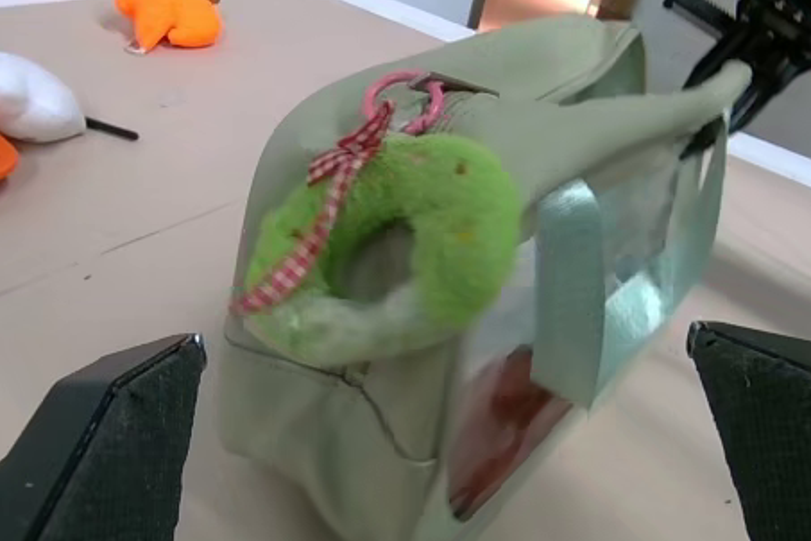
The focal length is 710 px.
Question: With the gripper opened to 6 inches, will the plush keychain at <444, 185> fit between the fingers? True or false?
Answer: true

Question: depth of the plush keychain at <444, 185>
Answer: approx. 6.7 inches

